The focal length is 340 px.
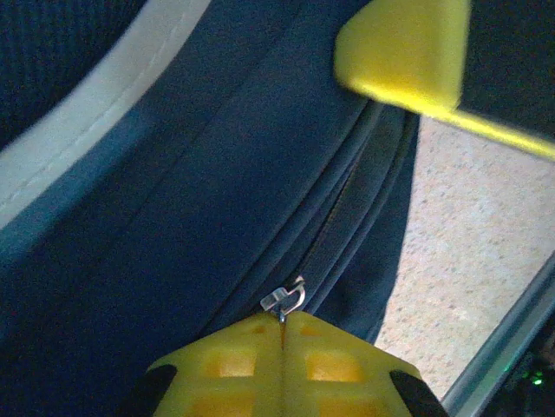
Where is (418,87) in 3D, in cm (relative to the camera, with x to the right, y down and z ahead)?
(3.1, -2.7, 7.4)

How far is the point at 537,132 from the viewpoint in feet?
0.216

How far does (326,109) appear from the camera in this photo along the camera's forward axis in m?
0.098

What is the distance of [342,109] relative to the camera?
99mm

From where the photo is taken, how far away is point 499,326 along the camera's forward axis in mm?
311

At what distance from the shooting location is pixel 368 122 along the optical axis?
10.5 cm

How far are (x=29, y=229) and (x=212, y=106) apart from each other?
1.89 inches

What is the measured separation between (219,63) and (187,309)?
6.1 cm

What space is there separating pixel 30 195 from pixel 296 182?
6.1 centimetres

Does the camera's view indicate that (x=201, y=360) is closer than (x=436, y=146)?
Yes

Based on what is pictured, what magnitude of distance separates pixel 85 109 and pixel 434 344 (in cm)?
29.0

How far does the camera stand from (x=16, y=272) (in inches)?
2.66

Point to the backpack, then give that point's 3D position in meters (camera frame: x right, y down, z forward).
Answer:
[174, 261], at (-0.025, 0.013, 0.082)

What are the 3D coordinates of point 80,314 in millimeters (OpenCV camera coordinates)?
(-44, 24, 74)

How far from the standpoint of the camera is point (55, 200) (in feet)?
0.228

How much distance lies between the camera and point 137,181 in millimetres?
78

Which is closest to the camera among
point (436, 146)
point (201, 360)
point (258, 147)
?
point (201, 360)

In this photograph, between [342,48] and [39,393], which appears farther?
[342,48]
